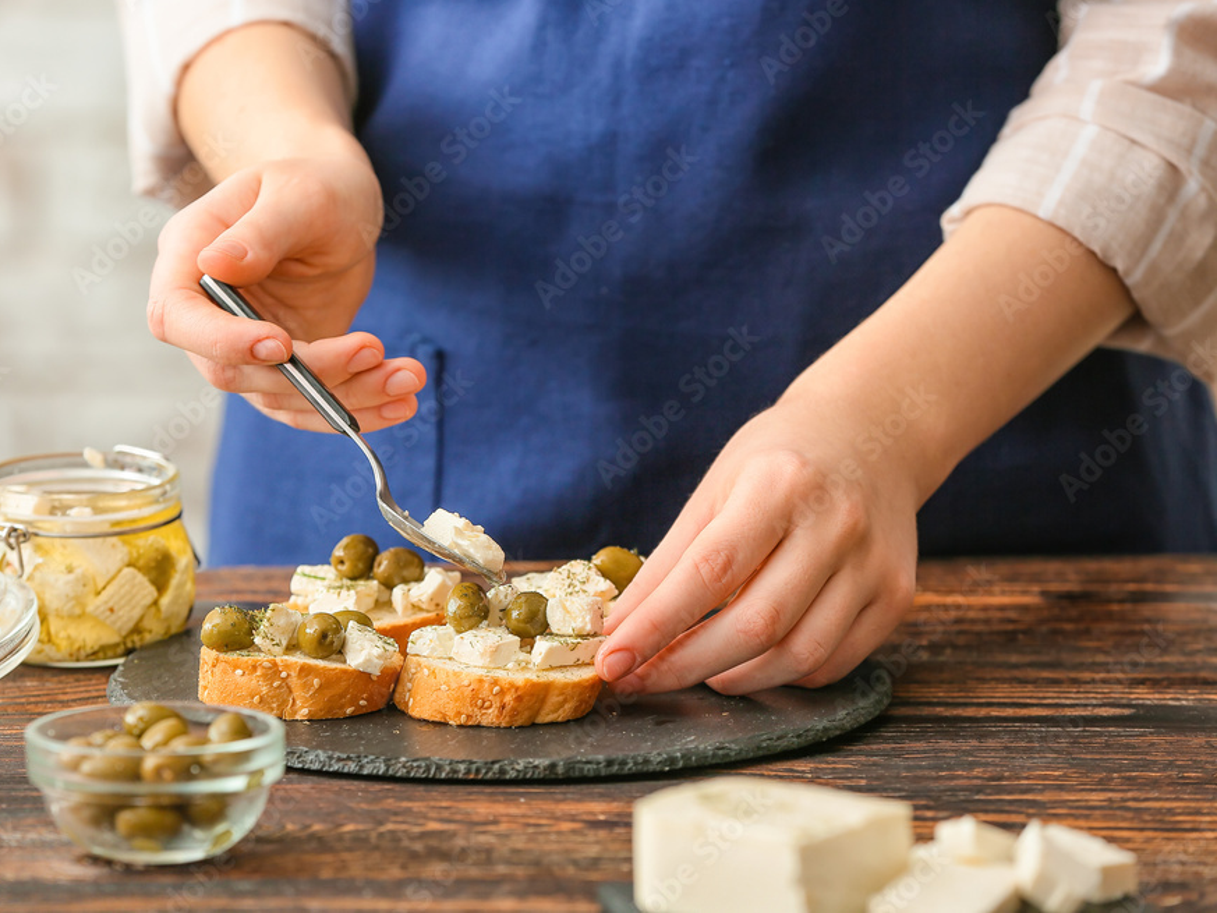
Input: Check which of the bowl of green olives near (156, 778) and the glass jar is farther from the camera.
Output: the glass jar
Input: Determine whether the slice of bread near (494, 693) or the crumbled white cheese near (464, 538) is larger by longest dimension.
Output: the slice of bread
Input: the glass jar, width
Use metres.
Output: about 0.106 m
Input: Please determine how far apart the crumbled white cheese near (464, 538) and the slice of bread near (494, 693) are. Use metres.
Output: about 0.097 m
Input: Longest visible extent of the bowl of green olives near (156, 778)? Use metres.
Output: about 0.085 m
